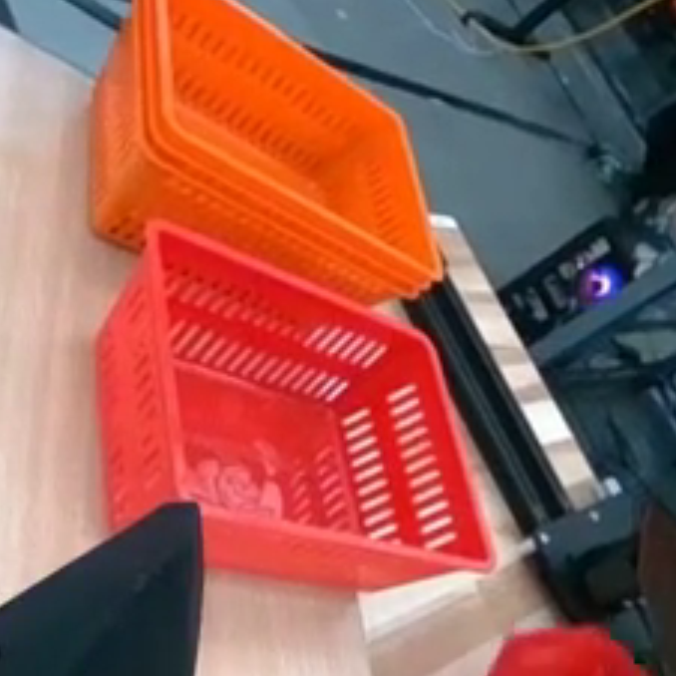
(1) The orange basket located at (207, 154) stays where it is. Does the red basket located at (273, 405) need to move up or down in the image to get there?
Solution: Up
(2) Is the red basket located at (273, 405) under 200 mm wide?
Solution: Yes
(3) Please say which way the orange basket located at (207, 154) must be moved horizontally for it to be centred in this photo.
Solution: Right
